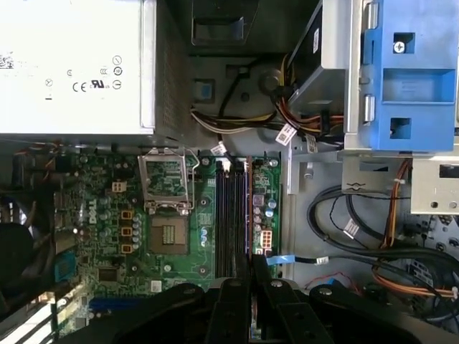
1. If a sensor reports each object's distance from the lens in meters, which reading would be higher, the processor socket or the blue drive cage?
the processor socket
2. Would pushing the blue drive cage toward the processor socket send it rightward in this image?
no
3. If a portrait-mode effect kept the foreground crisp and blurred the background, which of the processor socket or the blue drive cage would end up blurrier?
the processor socket
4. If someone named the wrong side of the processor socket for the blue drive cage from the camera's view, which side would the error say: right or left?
left
